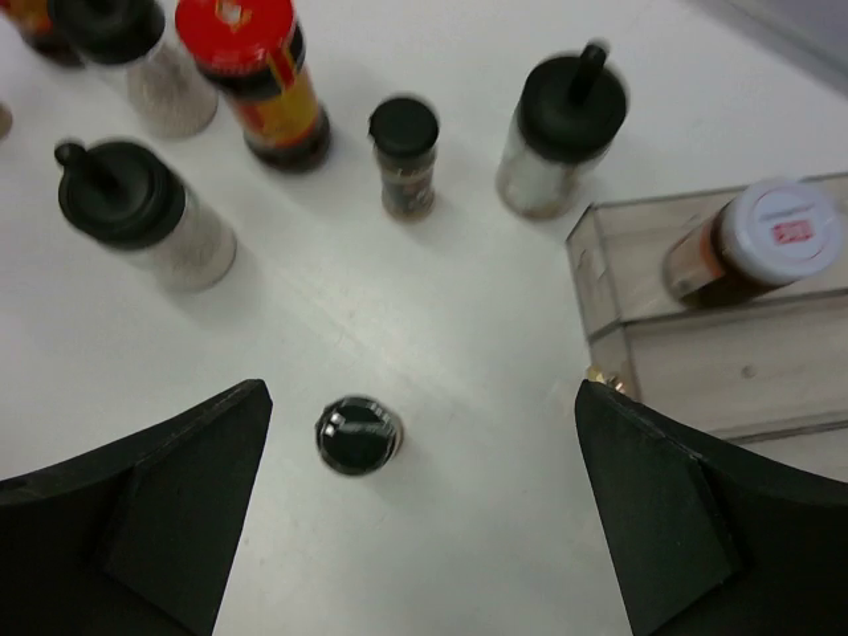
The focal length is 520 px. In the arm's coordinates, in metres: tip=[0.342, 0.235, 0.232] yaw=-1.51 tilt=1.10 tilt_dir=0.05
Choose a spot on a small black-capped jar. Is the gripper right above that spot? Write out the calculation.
Small black-capped jar: at (404, 125)
Where the gripper would land: (420, 423)
Error right in the image ≈ -0.009 m
Error up in the image ≈ 0.164 m
Image right, in the arm's axes = (cos(yaw), sin(yaw)) = (cos(-1.51), sin(-1.51)) = (0.061, -0.998)
Image up, in the arm's axes = (-sin(yaw), cos(yaw)) = (0.998, 0.061)
Move = error right * image right + error up * image up = -0.009 * (0.061, -0.998) + 0.164 * (0.998, 0.061) = (0.163, 0.019) m
New position = tip + move = (0.342, 0.235) + (0.163, 0.019) = (0.505, 0.254) m
Distance to move = sqrt(0.163^2 + 0.019^2) = 0.164 m
Lined up (within 0.02 m)? 0.164 >= 0.02, so no
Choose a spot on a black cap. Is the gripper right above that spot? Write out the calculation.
Black cap: at (122, 198)
Where the gripper would land: (420, 423)
Error right in the image ≈ -0.162 m
Error up in the image ≈ 0.116 m
Image right, in the arm's axes = (cos(yaw), sin(yaw)) = (cos(-1.51), sin(-1.51)) = (0.061, -0.998)
Image up, in the arm's axes = (-sin(yaw), cos(yaw)) = (0.998, 0.061)
Move = error right * image right + error up * image up = -0.162 * (0.061, -0.998) + 0.116 * (0.998, 0.061) = (0.106, 0.169) m
New position = tip + move = (0.342, 0.235) + (0.106, 0.169) = (0.448, 0.404) m
Distance to move = sqrt(0.106^2 + 0.169^2) = 0.199 m
Lined up (within 0.02 m)? 0.199 >= 0.02, so no
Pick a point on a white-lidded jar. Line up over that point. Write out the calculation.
White-lidded jar: at (775, 237)
Where the gripper would land: (420, 423)
Error right in the image ≈ 0.200 m
Error up in the image ≈ 0.097 m
Image right, in the arm's axes = (cos(yaw), sin(yaw)) = (cos(-1.51), sin(-1.51)) = (0.061, -0.998)
Image up, in the arm's axes = (-sin(yaw), cos(yaw)) = (0.998, 0.061)
Move = error right * image right + error up * image up = 0.200 * (0.061, -0.998) + 0.097 * (0.998, 0.061) = (0.109, -0.194) m
New position = tip + move = (0.342, 0.235) + (0.109, -0.194) = (0.451, 0.041) m
Distance to move = sqrt(0.109^2 + (-0.194)^2) = 0.223 m
Lined up to begin with (within 0.02 m)? 0.223 >= 0.02, so no
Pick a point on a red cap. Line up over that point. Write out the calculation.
Red cap: at (228, 33)
Where the gripper would land: (420, 423)
Error right in the image ≈ -0.103 m
Error up in the image ≈ 0.200 m
Image right, in the arm's axes = (cos(yaw), sin(yaw)) = (cos(-1.51), sin(-1.51)) = (0.061, -0.998)
Image up, in the arm's axes = (-sin(yaw), cos(yaw)) = (0.998, 0.061)
Move = error right * image right + error up * image up = -0.103 * (0.061, -0.998) + 0.200 * (0.998, 0.061) = (0.193, 0.115) m
New position = tip + move = (0.342, 0.235) + (0.193, 0.115) = (0.535, 0.350) m
Distance to move = sqrt(0.193^2 + 0.115^2) = 0.225 m
Lined up to begin with (within 0.02 m)? 0.225 >= 0.02, so no
